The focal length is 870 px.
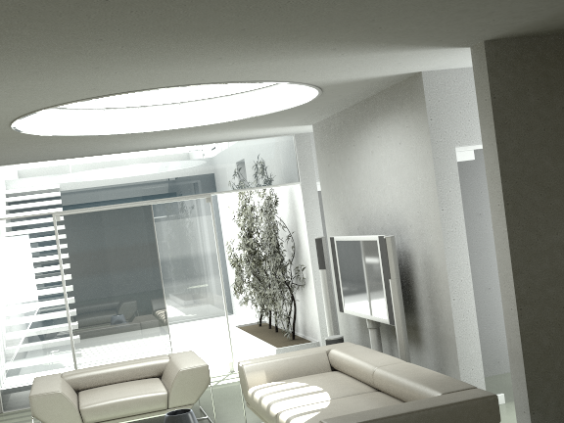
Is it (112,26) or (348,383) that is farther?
(348,383)

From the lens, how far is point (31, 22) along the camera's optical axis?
12.4ft

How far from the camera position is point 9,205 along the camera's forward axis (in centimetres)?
974

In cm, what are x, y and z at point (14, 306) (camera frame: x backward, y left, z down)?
(-971, 295, 106)

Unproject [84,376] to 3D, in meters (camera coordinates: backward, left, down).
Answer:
(-7.90, 1.78, 1.49)

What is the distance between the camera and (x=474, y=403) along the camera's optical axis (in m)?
4.83

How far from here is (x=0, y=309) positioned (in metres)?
9.68

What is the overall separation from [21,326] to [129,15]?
261 inches

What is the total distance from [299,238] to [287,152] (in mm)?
1149

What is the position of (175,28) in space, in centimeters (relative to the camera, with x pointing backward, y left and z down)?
(-423, 51, -87)

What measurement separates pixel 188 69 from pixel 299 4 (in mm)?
1442

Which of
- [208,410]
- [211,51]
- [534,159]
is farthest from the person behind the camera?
[208,410]

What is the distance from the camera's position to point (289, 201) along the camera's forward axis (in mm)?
11171

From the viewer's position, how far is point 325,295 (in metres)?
9.11

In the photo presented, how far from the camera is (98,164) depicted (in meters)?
9.98

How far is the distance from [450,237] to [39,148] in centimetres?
420

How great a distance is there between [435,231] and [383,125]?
1.26 meters

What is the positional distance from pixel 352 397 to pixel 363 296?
6.74 ft

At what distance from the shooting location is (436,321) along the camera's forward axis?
22.9 feet

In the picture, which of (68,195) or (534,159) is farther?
(68,195)

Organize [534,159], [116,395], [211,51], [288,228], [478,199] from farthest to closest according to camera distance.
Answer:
[288,228] → [116,395] → [478,199] → [534,159] → [211,51]

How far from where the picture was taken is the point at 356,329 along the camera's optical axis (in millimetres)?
9070

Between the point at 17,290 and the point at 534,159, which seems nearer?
the point at 534,159
